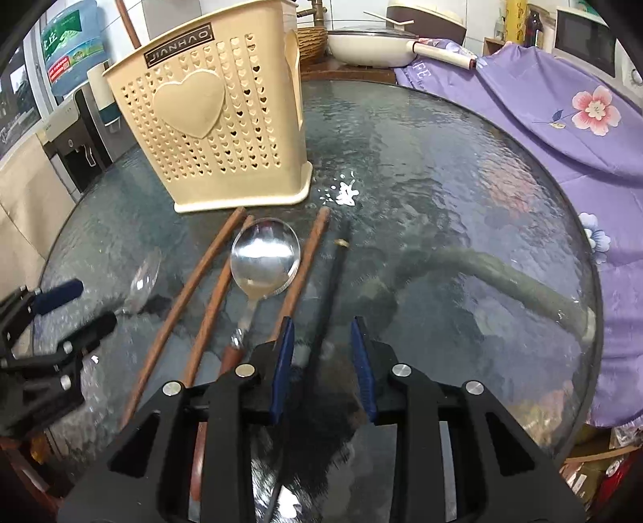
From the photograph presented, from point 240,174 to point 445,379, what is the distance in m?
0.196

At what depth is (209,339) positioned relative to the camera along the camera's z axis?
0.436 ft

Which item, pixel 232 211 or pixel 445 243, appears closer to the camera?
pixel 445 243

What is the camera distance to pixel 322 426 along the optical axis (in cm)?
10.3

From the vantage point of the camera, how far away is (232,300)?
14.8cm

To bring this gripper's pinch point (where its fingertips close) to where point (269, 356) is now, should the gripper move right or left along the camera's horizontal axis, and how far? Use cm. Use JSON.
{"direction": "left", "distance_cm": 2.0}

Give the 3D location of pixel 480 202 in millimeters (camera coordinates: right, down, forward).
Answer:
(145, -52, 187)

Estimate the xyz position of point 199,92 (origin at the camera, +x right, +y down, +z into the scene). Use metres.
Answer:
(-0.077, -0.106, 0.116)

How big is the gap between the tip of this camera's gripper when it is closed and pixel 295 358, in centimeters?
2.2

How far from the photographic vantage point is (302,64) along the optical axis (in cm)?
61.3

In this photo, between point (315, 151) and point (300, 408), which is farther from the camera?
point (315, 151)

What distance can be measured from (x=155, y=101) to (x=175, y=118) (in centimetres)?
2.2

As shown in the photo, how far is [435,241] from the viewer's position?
16.5cm

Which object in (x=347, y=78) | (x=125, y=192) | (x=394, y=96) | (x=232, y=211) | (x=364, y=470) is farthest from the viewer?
(x=347, y=78)

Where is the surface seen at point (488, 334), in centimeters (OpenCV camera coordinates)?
(10.2, 4.6, 12.1)

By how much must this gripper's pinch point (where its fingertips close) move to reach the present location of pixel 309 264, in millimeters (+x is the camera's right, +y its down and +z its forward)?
(-8, -33, 28)

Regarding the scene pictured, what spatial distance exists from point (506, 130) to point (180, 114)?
0.654 m

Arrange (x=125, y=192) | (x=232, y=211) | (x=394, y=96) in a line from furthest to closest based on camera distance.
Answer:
1. (x=394, y=96)
2. (x=125, y=192)
3. (x=232, y=211)

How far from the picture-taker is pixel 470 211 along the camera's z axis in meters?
0.182

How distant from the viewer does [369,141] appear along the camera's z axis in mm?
259

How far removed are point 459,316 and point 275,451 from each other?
0.419 ft

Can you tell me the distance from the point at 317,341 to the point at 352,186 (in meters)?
0.136

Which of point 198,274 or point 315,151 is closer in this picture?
point 198,274

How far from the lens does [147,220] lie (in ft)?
0.697

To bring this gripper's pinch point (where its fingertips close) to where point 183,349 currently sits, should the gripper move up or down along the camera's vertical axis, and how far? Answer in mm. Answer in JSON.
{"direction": "down", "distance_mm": 19}

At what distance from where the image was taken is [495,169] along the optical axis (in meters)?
0.221

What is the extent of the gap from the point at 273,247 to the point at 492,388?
15.4cm
